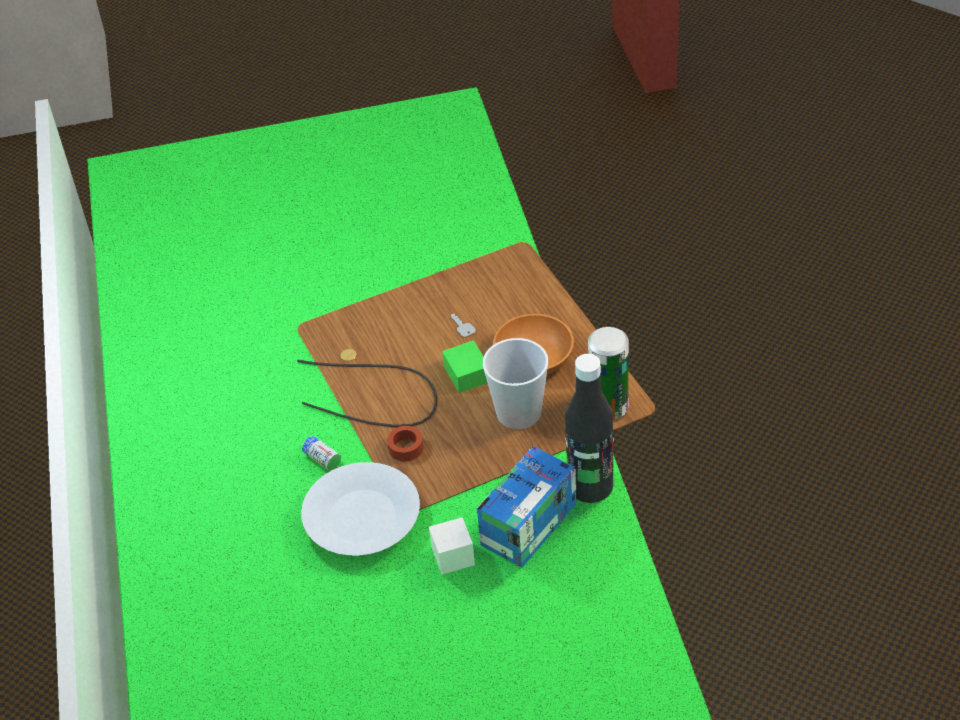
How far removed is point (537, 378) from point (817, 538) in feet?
3.710

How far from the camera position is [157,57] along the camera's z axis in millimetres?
4273

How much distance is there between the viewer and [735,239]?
3.628 m

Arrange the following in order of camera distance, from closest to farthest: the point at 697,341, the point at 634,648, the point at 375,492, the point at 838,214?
1. the point at 634,648
2. the point at 375,492
3. the point at 697,341
4. the point at 838,214

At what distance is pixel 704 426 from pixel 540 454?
1257 millimetres

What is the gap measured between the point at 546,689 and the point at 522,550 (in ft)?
0.607

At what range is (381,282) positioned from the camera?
2.401 meters

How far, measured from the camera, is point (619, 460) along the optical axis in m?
3.196

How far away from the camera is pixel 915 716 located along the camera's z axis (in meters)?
2.754

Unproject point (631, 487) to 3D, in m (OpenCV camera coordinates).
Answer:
(0.297, 0.250, 3.146)

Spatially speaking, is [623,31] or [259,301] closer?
[259,301]

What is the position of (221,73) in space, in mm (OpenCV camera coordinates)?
(-677, -750, 4203)

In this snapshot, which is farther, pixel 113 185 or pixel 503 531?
pixel 113 185

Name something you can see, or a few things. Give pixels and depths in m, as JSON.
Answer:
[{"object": "key", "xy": [463, 328], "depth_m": 2.314}, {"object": "box", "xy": [527, 506], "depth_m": 1.987}]

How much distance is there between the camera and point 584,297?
11.573 feet

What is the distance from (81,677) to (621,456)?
1.563 meters

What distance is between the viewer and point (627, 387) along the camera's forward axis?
2.148 m

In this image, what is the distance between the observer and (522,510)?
6.507 feet
